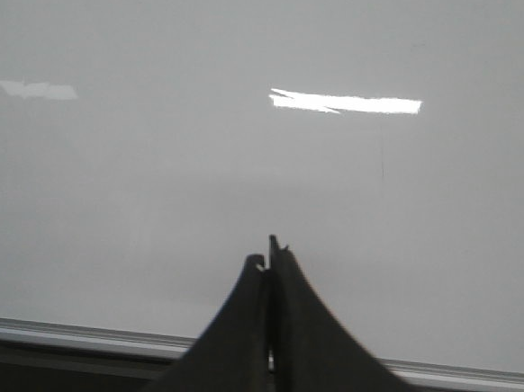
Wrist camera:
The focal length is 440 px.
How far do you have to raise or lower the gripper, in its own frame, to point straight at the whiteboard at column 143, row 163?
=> 53mm down
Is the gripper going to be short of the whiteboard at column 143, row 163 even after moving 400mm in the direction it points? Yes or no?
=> No
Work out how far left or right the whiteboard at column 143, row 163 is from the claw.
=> 102mm to the left
